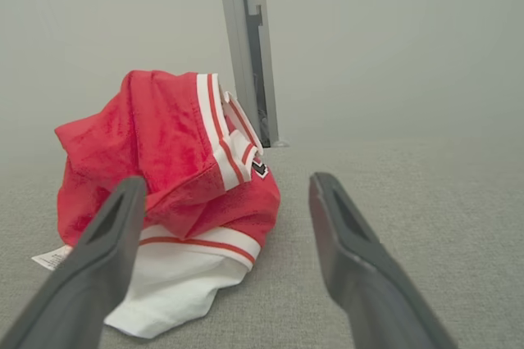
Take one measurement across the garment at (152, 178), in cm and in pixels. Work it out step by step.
Physical size ≈ 14.7 cm
Opposite edges: (109, 102), (217, 292)
Apparent size = sqrt((217 - 109)^2 + (292 - 102)^2) = 219 px
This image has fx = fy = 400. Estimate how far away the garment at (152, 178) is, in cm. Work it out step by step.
Distance from the camera = focal length * physical size / apparent size = 400 * 14.7 / 219 = 26.8 cm
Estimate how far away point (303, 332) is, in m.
0.229
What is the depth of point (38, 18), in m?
0.744
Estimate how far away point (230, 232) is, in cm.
25.1
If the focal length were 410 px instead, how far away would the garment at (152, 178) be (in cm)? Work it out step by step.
Distance from the camera = focal length * physical size / apparent size = 410 * 14.7 / 219 = 27.5 cm
